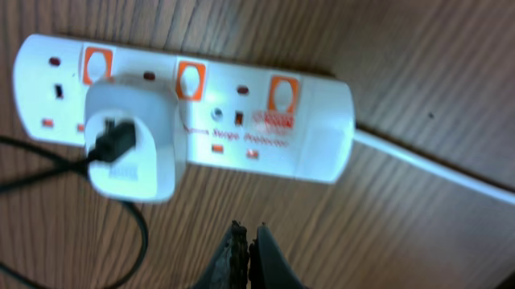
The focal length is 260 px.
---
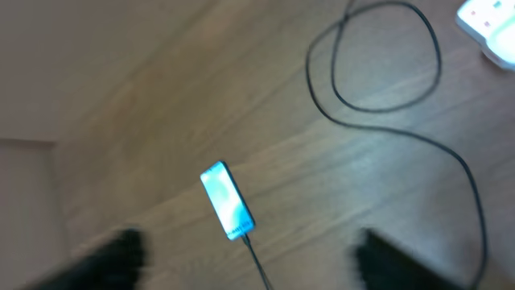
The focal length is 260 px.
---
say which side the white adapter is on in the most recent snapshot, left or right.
Right.
